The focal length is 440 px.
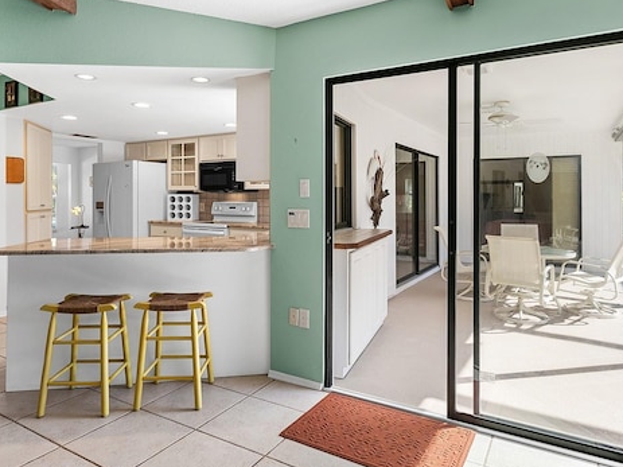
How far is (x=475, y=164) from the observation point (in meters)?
2.46

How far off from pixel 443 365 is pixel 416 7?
2.43 metres

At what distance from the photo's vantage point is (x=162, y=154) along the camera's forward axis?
251 inches

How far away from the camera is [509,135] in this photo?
7.79ft

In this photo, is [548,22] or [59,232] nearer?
[548,22]

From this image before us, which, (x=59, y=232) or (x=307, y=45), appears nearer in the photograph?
(x=307, y=45)

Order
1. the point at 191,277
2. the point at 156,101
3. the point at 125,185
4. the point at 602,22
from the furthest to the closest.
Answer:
the point at 125,185 > the point at 156,101 > the point at 191,277 > the point at 602,22

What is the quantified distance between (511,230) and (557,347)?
65 cm

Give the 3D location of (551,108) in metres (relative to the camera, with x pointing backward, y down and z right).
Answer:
(-2.27, -0.65, 1.23)

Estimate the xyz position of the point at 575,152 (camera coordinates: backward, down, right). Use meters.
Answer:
(-2.24, -0.41, 1.33)

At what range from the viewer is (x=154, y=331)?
2.97m

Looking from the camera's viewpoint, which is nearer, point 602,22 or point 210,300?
point 602,22

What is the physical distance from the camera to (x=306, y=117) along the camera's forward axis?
2871 millimetres

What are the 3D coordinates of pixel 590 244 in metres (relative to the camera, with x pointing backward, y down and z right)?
(-2.26, 0.05, 1.40)

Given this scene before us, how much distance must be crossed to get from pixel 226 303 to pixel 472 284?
164 cm

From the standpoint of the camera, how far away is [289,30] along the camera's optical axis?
114 inches

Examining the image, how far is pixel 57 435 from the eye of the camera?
235 centimetres

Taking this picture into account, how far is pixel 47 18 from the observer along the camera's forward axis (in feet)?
8.62

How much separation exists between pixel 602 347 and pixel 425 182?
3460 mm

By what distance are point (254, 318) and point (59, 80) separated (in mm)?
2217

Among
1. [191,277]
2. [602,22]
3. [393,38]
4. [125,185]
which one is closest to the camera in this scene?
[602,22]

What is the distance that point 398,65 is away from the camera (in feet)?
8.35

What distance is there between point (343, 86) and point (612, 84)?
1826mm
